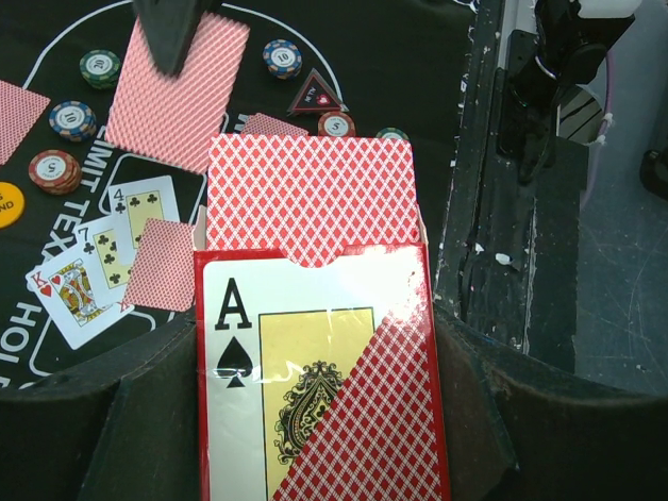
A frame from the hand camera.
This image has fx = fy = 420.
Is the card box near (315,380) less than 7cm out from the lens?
No
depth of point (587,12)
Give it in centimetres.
38.5cm
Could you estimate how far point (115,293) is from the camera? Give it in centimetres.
38.6cm
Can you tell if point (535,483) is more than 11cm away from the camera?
No
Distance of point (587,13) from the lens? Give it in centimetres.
38.5cm
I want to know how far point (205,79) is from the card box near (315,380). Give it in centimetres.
20.1cm
